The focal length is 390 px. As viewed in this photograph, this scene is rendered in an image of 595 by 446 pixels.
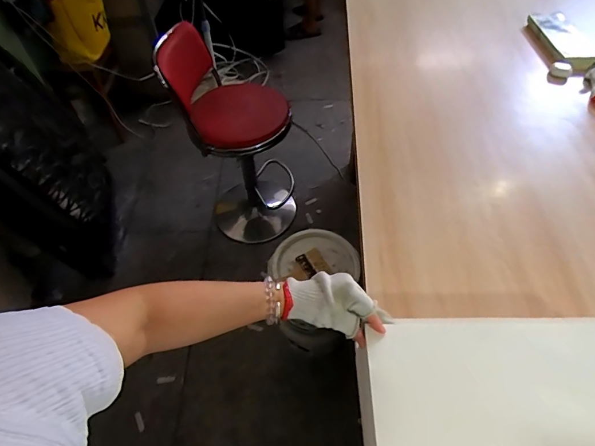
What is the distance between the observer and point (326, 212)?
1.707 meters

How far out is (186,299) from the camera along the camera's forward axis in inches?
17.76

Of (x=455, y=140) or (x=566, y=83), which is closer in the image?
(x=455, y=140)

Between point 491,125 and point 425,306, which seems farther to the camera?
point 491,125

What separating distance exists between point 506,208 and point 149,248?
1.406 metres

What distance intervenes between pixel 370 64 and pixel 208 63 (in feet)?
2.008

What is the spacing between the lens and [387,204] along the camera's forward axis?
762 millimetres

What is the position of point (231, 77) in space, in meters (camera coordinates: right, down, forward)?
(-0.403, -0.894, 2.375)

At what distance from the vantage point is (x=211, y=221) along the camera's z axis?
170.0 centimetres

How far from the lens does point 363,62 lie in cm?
105.8

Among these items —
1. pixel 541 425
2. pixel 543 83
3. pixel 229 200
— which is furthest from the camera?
pixel 229 200

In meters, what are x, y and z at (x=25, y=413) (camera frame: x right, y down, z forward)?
(-0.163, 0.114, 0.231)

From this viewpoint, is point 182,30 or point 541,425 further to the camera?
point 182,30

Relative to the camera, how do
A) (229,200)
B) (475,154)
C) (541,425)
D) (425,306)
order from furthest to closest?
(229,200), (475,154), (425,306), (541,425)

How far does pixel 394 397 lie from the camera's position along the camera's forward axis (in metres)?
0.455

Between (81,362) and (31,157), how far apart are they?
120.3 centimetres

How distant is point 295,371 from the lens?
1288 mm

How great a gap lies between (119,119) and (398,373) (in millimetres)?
2047

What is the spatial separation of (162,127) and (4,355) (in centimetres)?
201.4

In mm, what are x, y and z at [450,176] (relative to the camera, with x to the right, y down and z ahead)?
(316, -97, 802)

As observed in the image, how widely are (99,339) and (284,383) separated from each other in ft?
3.477

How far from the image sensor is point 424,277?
67.6 cm

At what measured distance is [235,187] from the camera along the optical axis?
182.7 cm
